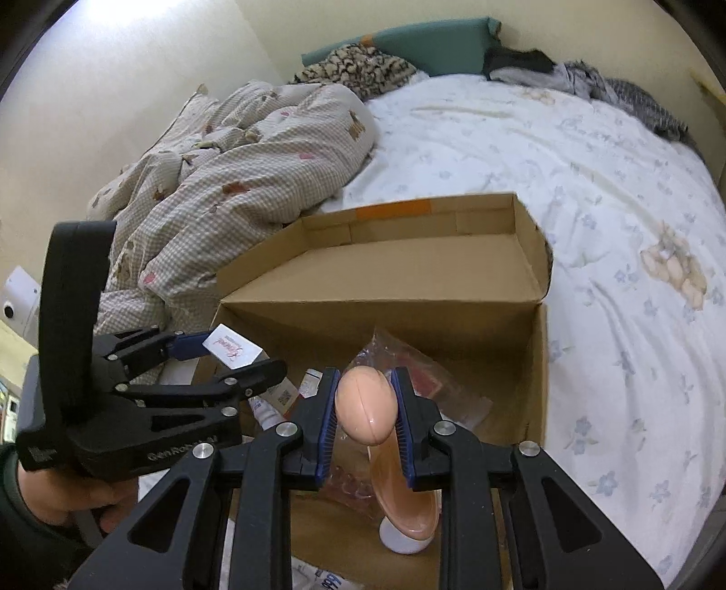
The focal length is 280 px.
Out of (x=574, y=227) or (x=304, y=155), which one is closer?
(x=574, y=227)

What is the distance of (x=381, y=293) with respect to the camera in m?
0.191

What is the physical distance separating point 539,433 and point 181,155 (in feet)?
2.444

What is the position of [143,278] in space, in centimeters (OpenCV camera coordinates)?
(-30.5, -3.2, 29.7)

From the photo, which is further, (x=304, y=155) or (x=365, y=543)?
(x=304, y=155)

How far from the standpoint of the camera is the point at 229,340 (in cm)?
17.5

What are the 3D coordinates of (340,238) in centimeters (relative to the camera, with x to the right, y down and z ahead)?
(-3.2, -8.6, 37.3)

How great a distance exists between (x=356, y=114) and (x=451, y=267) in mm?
424

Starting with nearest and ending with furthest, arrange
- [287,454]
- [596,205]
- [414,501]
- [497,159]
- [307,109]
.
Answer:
1. [287,454]
2. [414,501]
3. [596,205]
4. [497,159]
5. [307,109]

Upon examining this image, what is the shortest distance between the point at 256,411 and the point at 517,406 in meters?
0.242

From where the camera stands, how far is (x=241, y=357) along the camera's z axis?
16.2 centimetres

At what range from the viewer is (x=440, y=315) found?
18.1 centimetres

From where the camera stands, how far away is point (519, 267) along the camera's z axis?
7.40 inches

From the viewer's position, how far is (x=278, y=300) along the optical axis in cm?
22.3

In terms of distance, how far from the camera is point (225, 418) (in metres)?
0.103

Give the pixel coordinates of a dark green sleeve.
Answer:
(12, 522)

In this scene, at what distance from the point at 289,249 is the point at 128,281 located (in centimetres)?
27.3

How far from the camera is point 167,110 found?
34.46 inches
